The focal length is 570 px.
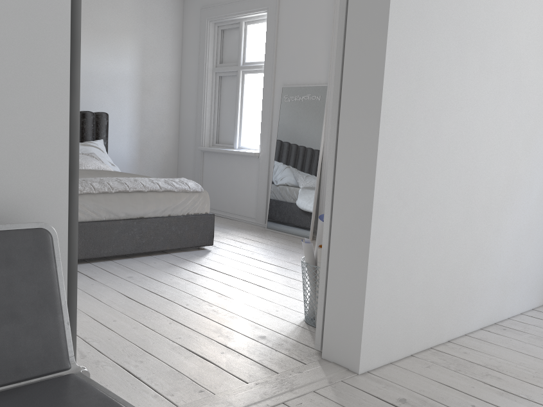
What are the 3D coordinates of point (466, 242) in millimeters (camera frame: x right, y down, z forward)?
(1040, 211, 3041)

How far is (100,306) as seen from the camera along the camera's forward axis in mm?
3267

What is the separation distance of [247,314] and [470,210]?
4.46 feet

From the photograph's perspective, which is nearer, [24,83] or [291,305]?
[24,83]

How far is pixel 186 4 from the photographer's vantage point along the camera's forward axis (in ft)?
24.1

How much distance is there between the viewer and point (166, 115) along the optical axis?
7428 millimetres

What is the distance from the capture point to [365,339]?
2.54 metres

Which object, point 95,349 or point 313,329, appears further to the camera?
point 313,329

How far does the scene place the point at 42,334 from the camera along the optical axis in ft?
4.41

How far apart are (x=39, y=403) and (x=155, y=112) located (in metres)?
6.40

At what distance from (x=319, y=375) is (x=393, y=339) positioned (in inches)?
17.0

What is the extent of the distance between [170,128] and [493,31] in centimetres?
519

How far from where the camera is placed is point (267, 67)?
6232mm

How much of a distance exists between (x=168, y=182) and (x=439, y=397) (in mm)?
2993

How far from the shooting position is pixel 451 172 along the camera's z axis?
112 inches

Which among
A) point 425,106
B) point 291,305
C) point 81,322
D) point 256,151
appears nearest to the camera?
point 425,106

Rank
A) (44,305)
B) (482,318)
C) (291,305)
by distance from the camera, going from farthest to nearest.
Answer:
(291,305)
(482,318)
(44,305)

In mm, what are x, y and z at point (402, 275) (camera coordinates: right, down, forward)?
(613, 335, 2668)

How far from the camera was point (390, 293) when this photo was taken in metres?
2.62

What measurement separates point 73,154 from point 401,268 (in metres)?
1.64

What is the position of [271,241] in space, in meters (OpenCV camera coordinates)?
(0.00, 0.37, 5.53)

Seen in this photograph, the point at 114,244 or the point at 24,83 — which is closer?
the point at 24,83

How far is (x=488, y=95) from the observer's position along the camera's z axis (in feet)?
9.81
